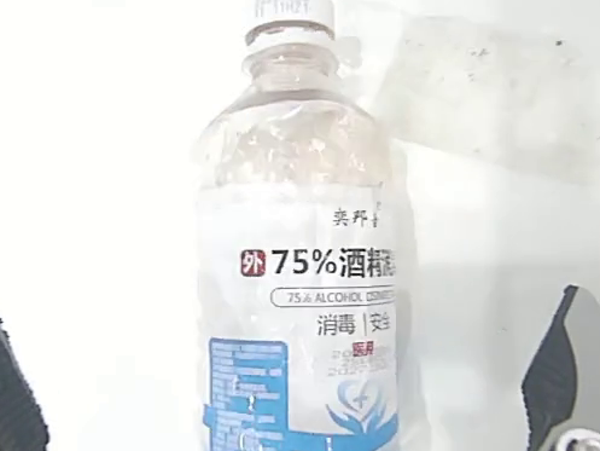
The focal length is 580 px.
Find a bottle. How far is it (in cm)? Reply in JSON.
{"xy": [297, 220], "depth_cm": 15.5}
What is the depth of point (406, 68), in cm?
21.0
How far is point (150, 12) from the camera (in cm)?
23.5
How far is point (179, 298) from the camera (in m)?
0.236
